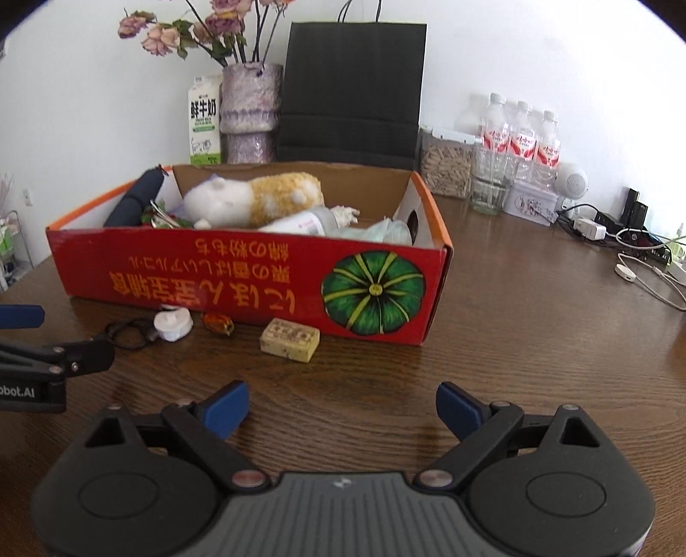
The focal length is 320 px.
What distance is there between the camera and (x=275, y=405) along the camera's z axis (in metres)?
0.16

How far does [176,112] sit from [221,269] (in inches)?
29.35

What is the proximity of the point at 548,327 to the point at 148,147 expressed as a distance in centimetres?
97.5

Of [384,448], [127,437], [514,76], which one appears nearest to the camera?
[127,437]

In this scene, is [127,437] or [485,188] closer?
[127,437]

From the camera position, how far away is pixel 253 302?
19.9cm

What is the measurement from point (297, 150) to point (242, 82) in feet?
0.61

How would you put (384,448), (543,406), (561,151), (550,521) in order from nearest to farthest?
(550,521)
(384,448)
(543,406)
(561,151)

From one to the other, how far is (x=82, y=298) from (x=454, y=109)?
70.3 centimetres

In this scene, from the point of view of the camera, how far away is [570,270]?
0.34 meters

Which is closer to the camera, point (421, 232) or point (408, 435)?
point (408, 435)

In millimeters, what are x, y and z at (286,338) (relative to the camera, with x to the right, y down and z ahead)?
(-34, 18, 190)

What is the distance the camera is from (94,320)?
0.20m

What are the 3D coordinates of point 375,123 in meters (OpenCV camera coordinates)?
(0.057, -0.331, 0.497)

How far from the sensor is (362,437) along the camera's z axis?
5.94 inches

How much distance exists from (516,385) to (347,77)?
21.70 inches

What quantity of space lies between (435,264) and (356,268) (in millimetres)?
44

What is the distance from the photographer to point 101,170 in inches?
29.31

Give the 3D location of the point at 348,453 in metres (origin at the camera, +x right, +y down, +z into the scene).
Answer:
(0.003, 0.069, 0.143)

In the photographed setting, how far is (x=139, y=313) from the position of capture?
0.706 feet

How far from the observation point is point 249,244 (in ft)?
0.56

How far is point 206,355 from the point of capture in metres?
0.19

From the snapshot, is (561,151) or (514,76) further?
(561,151)
